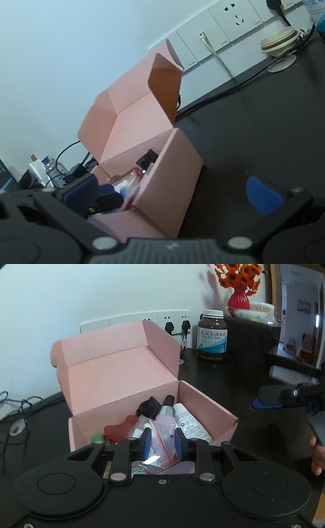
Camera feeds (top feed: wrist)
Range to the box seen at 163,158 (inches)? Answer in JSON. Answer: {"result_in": 8.6}
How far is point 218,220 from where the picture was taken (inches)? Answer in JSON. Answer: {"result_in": 7.3}
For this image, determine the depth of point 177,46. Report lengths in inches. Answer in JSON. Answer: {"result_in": 19.2}
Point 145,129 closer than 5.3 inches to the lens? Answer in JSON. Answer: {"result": false}
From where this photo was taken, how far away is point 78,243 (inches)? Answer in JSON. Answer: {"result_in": 2.3}
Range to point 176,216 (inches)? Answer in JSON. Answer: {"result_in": 8.1}
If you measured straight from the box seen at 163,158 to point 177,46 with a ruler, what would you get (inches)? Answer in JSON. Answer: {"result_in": 13.7}
